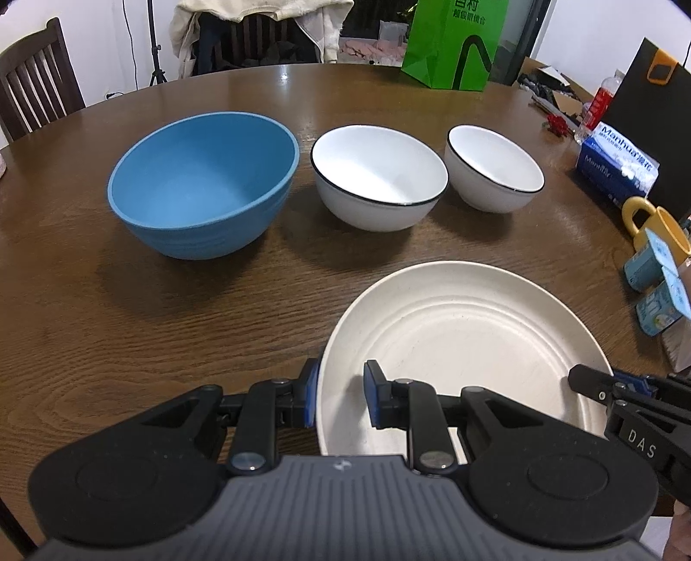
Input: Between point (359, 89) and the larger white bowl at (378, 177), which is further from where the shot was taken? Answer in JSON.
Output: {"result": "point (359, 89)"}
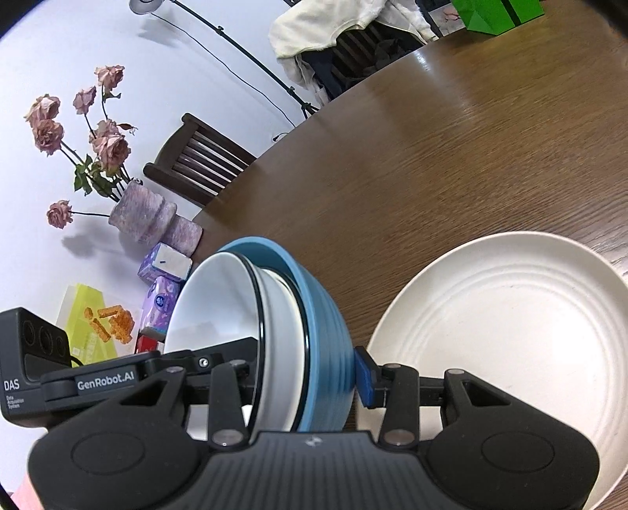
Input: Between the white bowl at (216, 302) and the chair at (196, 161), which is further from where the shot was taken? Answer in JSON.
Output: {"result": "chair"}
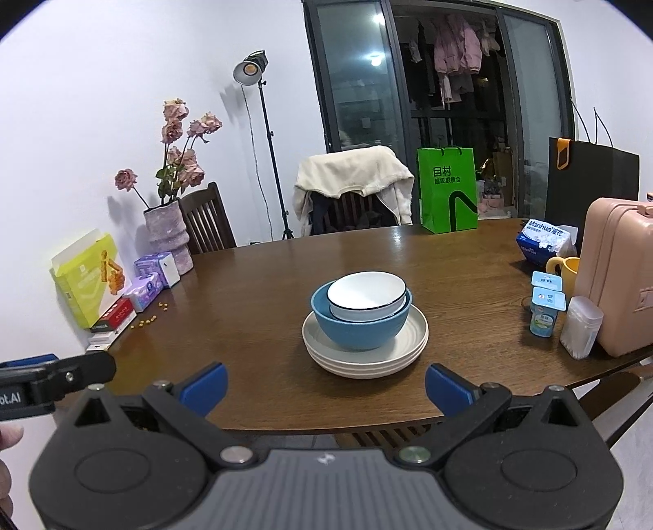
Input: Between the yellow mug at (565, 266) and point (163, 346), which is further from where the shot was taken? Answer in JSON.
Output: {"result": "point (163, 346)"}
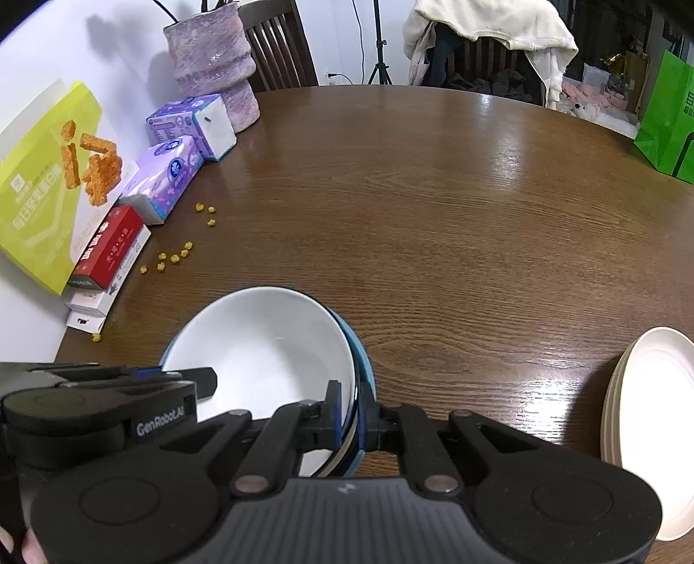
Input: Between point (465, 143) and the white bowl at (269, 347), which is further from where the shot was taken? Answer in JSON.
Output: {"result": "point (465, 143)"}
